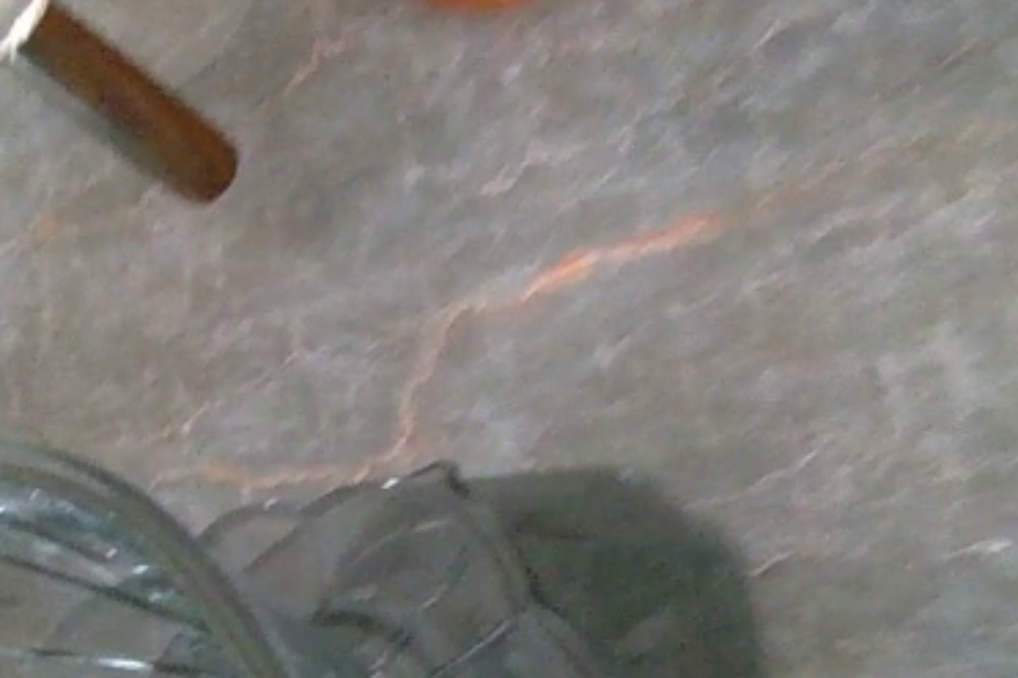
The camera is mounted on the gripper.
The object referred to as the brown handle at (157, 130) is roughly 6 cm long.
